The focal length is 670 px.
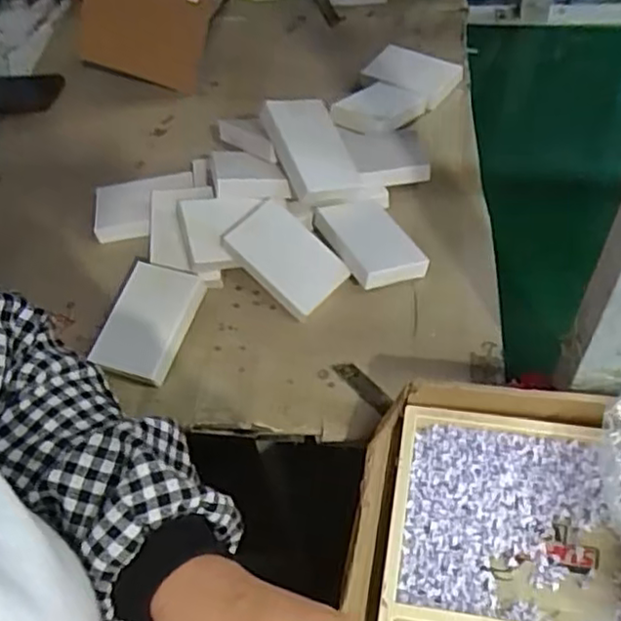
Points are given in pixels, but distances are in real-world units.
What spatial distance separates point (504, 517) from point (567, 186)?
45.8cm

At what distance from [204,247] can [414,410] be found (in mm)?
271

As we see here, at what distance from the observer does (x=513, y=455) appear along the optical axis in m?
0.516

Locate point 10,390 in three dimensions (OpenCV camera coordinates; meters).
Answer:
(-0.147, 0.039, 0.330)

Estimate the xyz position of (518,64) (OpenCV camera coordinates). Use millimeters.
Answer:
(308, -361, 996)

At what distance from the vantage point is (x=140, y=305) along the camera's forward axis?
0.640m

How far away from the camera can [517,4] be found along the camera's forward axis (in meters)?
0.972

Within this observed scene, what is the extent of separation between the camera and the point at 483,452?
0.519 meters

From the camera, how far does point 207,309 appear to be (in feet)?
2.252

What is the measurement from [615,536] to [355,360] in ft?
0.854

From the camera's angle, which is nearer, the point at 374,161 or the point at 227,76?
the point at 374,161

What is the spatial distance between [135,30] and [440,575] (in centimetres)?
83.6

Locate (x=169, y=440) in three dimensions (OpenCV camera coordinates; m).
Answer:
(-0.070, 0.065, 0.331)

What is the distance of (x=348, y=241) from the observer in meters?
0.685

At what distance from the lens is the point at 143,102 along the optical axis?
916mm

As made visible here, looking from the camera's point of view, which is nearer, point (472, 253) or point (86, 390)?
point (86, 390)

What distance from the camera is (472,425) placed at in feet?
1.758

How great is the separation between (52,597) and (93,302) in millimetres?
512

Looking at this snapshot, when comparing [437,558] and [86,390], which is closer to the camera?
[86,390]

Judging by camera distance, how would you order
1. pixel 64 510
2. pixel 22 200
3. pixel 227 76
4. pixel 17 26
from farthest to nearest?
pixel 17 26 > pixel 227 76 > pixel 22 200 > pixel 64 510

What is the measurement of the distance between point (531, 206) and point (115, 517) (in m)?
0.688

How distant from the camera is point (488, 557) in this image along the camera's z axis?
480mm

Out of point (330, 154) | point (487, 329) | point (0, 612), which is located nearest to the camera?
point (0, 612)
